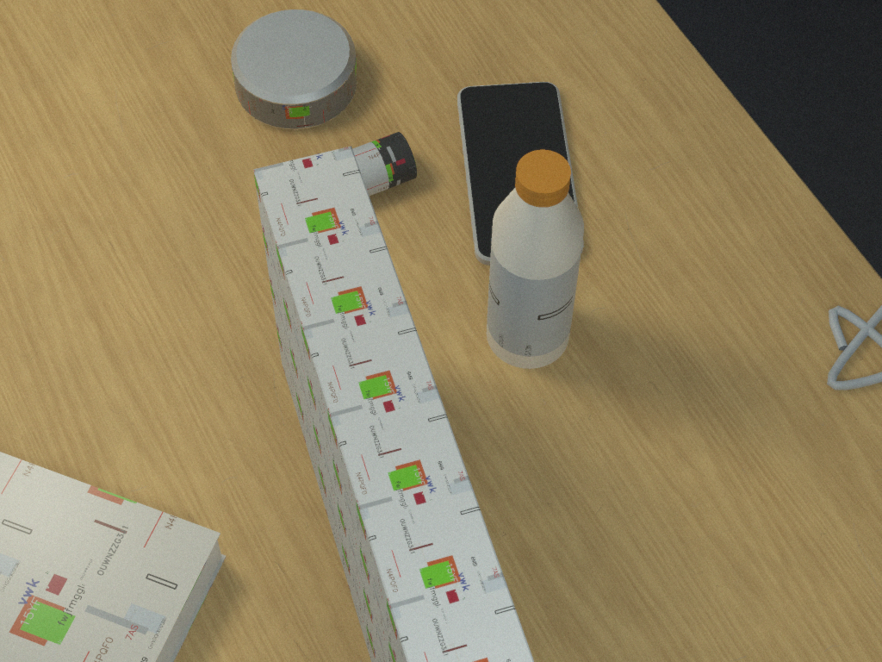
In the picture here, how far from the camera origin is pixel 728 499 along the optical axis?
986 millimetres

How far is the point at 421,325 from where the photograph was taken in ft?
3.443

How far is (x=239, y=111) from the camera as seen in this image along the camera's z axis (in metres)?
1.140

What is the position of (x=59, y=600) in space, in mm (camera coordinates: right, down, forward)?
(-211, 149, 915)

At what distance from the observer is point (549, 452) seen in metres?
1.002

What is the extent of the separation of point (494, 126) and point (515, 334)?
18.7 centimetres

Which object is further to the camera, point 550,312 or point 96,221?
point 96,221

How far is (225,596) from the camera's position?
0.951 metres

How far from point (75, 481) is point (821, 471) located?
1.453ft

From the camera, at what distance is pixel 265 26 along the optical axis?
1135 mm

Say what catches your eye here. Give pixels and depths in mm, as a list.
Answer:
- can [295,69]: 1115 mm

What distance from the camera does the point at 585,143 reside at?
112.8 cm

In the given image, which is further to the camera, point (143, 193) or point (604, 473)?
point (143, 193)

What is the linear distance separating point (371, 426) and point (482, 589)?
0.320 ft

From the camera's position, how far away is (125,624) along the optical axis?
908 millimetres

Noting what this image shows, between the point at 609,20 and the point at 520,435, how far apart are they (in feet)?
1.135

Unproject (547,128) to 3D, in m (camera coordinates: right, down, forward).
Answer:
(0.072, -0.138, 1.124)

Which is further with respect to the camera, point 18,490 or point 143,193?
point 143,193
